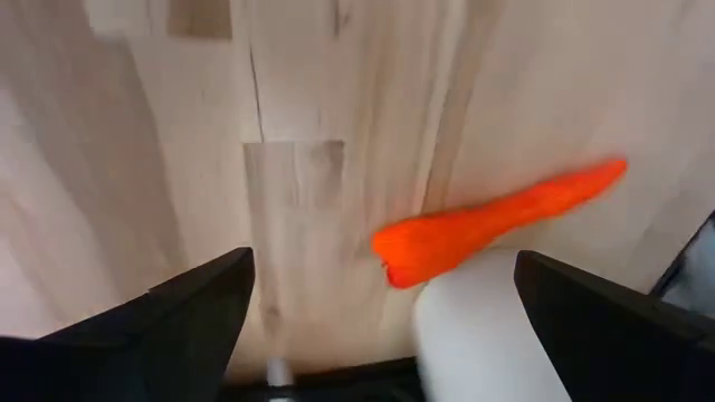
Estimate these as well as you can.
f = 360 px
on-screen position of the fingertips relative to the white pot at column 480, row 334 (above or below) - Above
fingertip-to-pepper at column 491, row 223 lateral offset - Right 2.4 inches
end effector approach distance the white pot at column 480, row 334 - 2.2 inches
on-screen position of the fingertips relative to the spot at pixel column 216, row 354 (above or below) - Above
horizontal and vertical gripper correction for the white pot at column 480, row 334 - Right 2.1 inches, then down 2.9 inches
